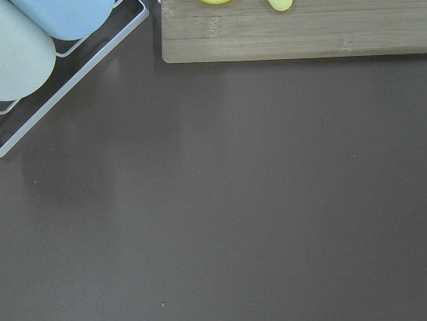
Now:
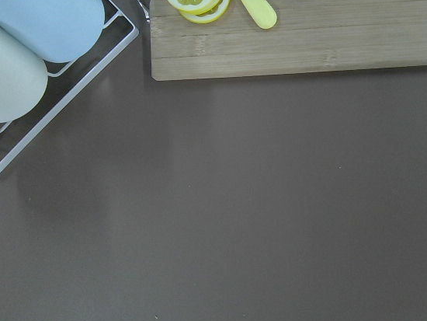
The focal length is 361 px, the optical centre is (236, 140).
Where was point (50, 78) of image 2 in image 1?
[57, 58]
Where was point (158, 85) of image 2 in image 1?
[169, 67]
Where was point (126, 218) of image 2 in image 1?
[134, 203]
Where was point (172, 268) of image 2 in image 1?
[180, 255]
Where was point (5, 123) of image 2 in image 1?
[12, 102]
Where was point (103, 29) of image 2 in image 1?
[113, 9]
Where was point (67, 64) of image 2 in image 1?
[75, 43]
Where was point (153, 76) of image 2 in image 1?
[163, 58]
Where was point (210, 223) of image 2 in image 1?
[219, 210]
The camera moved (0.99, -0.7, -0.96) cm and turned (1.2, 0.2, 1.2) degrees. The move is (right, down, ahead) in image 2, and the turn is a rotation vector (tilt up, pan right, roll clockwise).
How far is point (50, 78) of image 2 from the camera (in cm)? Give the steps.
Match in image 1: (57, 58)
Lens distortion: small
With the camera's turn undone = (57, 58) rotated by (-1.2, -0.2, -1.2) degrees = (55, 70)
Parallax in y = 70 − 78 = -8 px, too small to triangulate
Depth by eye ≈ 39.7 cm
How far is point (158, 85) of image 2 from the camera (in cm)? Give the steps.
Match in image 1: (169, 67)
Lens distortion: small
With the camera's turn undone = (169, 67) rotated by (-1.2, -0.2, -1.2) degrees = (167, 76)
Parallax in x = 167 − 158 = 9 px, too small to triangulate
Depth by eye ≈ 39.3 cm
